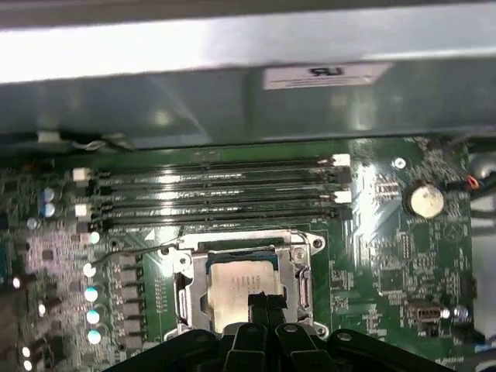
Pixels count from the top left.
If the camera panned left, would the round coin battery at pixel (x=426, y=200)'s distance from the centre of the view grow?
A. yes B. no
A

Suppose the round coin battery at pixel (x=426, y=200) gets flicked horizontally so it leaves the picture as soon as possible. Does it go left or right?
A. left B. right
B

